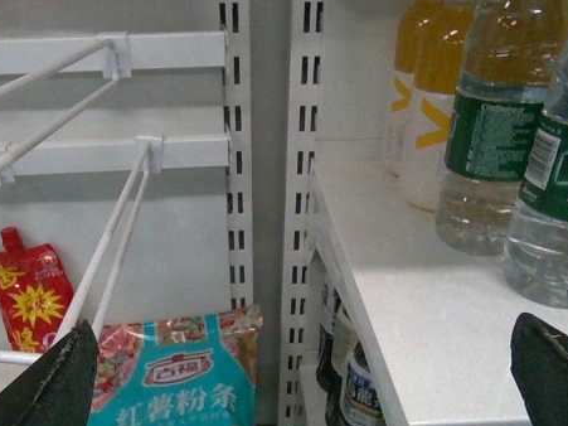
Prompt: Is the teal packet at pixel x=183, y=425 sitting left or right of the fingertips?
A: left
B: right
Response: A

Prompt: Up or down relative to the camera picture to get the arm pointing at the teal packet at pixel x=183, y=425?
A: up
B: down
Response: B

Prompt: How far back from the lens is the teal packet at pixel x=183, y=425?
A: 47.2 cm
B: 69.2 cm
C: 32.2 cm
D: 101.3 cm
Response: A

